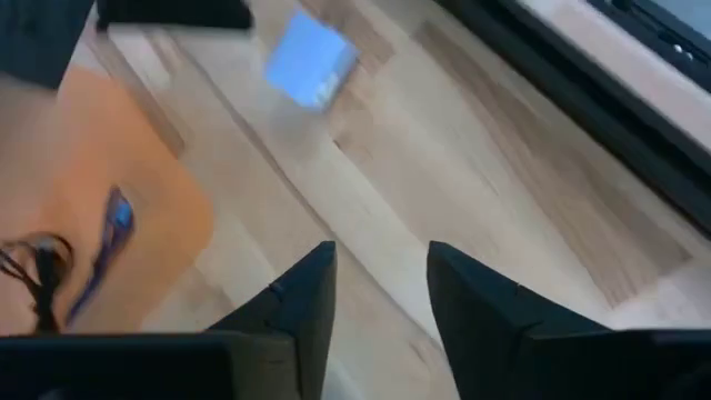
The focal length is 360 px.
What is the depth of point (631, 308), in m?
0.165
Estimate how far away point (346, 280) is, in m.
0.224
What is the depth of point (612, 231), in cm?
16.9
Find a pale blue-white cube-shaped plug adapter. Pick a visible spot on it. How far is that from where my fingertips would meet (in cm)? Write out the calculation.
Where the fingertips would meet: pixel (389, 261), depth ≈ 10.9 cm
Pale blue-white cube-shaped plug adapter: pixel (314, 56), depth ≈ 20.5 cm
Ahead = object depth - fingertip depth = 20.5 - 10.9 = 9.6 cm
Right of the fingertips ≈ -3.3 cm
Down from the fingertips ≈ -10.0 cm
Total distance = √(ahead² + right² + down²) = √(9.6² + (-3.3)² + (-10.0)²) = 14.2 cm
